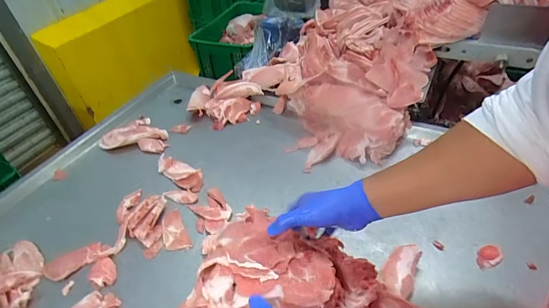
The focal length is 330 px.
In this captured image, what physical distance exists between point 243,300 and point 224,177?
380 millimetres

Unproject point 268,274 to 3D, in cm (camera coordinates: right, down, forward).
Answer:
(-0.9, 16.5, 46.5)

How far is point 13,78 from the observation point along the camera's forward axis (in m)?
1.765

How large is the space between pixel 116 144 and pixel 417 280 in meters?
0.776

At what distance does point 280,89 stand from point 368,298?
0.596 m

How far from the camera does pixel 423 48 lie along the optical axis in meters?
0.893

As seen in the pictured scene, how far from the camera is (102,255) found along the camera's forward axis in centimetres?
65.4

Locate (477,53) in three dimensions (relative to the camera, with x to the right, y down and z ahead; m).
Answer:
(0.544, -0.271, 0.903)

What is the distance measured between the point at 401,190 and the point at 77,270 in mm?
608

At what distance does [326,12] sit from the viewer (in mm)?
1121

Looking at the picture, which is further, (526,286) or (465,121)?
(526,286)

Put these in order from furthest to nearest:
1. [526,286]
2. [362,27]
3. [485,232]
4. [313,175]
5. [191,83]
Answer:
[191,83], [362,27], [313,175], [485,232], [526,286]

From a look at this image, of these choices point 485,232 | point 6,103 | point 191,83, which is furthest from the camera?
point 6,103

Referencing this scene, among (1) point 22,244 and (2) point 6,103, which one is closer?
(1) point 22,244

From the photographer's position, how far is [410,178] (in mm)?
443

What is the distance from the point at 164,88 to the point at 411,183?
897mm

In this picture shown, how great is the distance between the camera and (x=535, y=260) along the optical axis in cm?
58.7

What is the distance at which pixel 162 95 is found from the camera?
42.72 inches

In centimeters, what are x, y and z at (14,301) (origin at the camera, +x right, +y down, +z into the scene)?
(-45.3, 25.7, 58.4)

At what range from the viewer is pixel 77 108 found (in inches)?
78.17

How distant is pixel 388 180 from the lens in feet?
1.508

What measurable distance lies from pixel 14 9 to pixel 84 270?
1.535m

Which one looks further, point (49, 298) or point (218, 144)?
point (218, 144)
